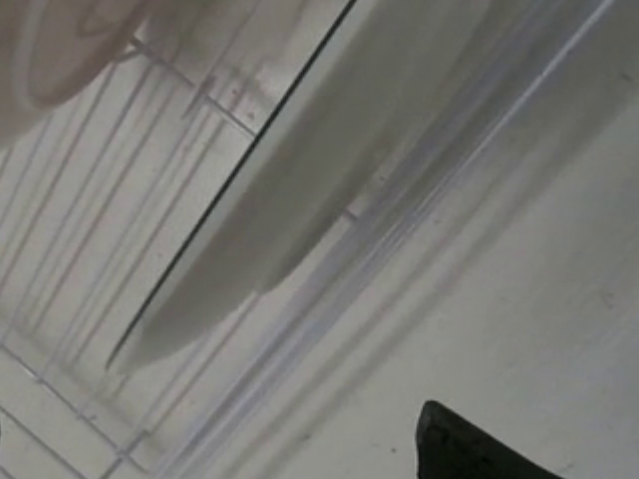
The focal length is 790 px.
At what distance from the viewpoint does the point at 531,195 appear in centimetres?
33.4

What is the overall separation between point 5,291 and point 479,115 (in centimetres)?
27.6

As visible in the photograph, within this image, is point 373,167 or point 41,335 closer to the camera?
point 373,167

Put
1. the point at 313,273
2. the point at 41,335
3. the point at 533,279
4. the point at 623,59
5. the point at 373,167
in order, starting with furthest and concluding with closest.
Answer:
the point at 41,335 → the point at 313,273 → the point at 533,279 → the point at 623,59 → the point at 373,167

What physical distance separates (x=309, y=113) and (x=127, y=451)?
346 millimetres

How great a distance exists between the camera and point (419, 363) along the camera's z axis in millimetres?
371

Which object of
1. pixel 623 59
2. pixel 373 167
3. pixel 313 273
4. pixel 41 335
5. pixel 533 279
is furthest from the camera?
pixel 41 335

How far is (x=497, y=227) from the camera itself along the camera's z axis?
1.122 ft

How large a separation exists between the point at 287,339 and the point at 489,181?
12.3 centimetres

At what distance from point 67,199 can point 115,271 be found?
45 mm

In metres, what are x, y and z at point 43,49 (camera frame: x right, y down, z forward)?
(-0.079, -0.054, 0.224)

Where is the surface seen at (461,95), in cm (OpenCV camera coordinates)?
(5.6, -5.7, 33.1)

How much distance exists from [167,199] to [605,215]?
0.646ft

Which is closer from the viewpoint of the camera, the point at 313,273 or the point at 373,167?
the point at 373,167

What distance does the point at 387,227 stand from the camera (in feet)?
1.17

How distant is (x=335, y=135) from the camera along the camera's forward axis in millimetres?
161

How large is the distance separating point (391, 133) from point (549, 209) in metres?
0.17

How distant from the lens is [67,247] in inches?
16.23

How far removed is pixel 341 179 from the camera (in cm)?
17.5

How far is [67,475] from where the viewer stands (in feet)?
1.52

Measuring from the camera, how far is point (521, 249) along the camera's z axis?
13.44 inches

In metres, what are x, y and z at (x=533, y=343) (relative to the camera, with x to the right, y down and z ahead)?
(0.093, 0.046, 0.352)

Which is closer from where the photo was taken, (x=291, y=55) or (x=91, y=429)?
(x=291, y=55)
